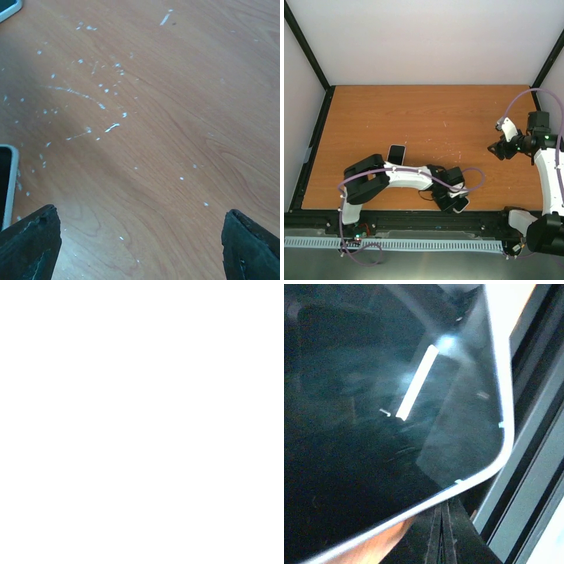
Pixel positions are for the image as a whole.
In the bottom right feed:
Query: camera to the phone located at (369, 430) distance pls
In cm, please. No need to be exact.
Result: 9 cm
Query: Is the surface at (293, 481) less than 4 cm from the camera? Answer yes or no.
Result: No
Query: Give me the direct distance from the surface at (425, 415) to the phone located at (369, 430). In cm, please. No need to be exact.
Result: 2 cm
